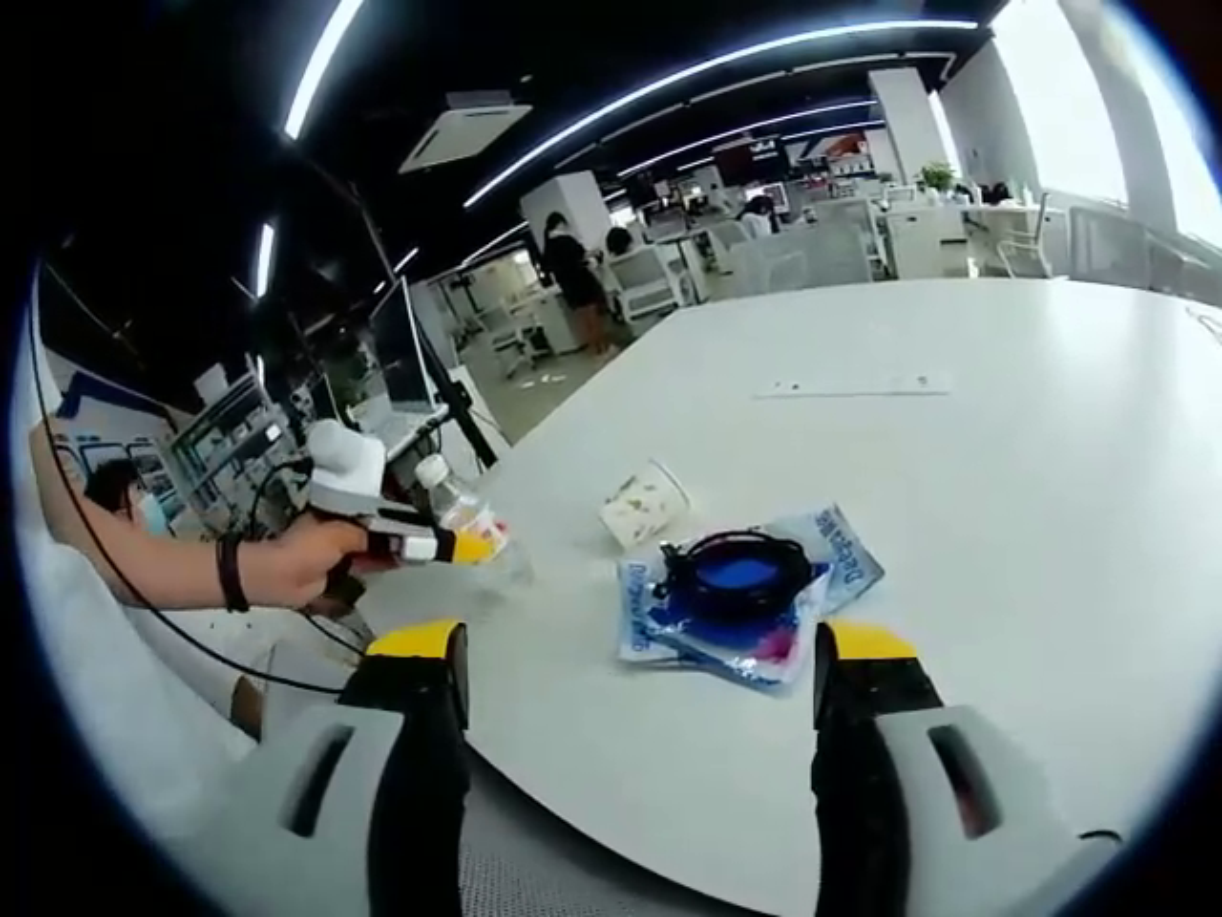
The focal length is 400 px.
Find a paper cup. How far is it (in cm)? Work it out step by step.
Position in the image: (652, 497)
Edges: (611, 534), (675, 480)
Span in the image = sqrt((675 - 611)**2 + (534 - 480)**2) = 84 px
Physical span ~ 8.4 cm
Depth = focal length * physical span / span in the image = 400 * 8.4 / 84 = 40.0 cm
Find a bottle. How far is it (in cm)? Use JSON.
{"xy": [461, 511], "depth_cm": 35.8}
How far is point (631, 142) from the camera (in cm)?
462.9
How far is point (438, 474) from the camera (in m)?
0.352
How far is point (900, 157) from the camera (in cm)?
353.7
